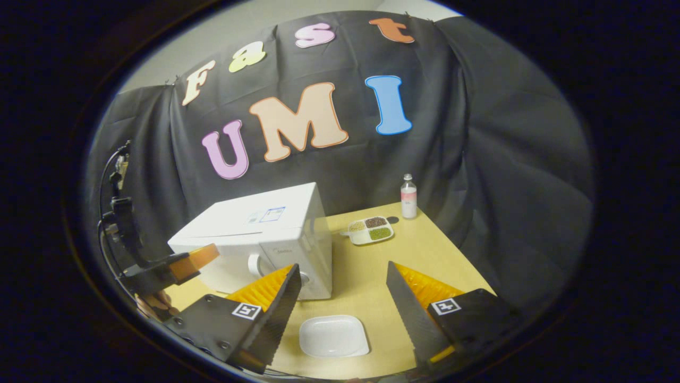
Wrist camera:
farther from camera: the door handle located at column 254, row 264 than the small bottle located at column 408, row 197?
Nope
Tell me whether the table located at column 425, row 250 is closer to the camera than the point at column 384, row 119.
Yep
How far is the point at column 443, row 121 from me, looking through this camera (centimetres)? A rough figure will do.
59
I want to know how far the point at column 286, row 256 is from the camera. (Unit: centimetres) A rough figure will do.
27
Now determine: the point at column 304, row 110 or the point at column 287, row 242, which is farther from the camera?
point at column 304, row 110
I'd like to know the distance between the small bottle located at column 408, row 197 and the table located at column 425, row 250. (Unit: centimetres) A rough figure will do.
23
